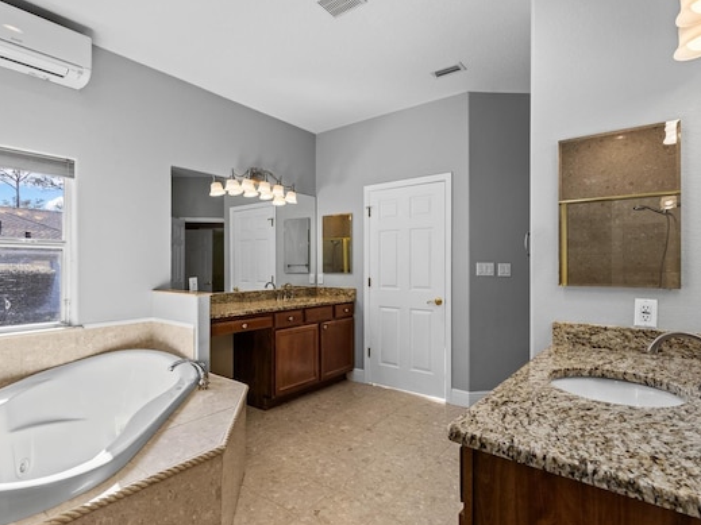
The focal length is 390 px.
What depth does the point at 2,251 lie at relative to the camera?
2117mm

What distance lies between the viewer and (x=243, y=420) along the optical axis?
2197mm

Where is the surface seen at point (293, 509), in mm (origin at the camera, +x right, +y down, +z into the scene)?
(-284, 1214, 1861)

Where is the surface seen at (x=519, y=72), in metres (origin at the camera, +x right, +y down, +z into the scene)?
(1.25, -1.42, 3.03)

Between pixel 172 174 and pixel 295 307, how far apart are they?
1441 mm

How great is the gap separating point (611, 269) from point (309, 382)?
2.49 m

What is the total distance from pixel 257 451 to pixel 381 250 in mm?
2119

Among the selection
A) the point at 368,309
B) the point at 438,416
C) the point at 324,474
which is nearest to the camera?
the point at 324,474

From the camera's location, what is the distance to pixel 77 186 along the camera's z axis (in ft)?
7.66

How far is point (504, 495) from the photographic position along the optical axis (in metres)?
0.87

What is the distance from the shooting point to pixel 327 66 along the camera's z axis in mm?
2857

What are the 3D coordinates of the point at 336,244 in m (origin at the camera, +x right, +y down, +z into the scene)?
(-0.16, -0.18, 4.07)

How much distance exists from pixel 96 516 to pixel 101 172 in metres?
2.13

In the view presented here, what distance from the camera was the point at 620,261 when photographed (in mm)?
1627

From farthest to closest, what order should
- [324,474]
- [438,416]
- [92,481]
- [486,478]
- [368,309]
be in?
[368,309], [438,416], [324,474], [92,481], [486,478]

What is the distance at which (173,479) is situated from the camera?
1.29 metres

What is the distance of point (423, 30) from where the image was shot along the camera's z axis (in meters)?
2.45

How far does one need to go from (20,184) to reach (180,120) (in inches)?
46.7

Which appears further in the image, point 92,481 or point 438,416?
point 438,416

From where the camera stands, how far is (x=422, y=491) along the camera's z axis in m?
2.07

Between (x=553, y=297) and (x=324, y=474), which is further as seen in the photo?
(x=324, y=474)

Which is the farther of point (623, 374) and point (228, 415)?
point (228, 415)

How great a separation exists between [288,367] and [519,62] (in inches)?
114
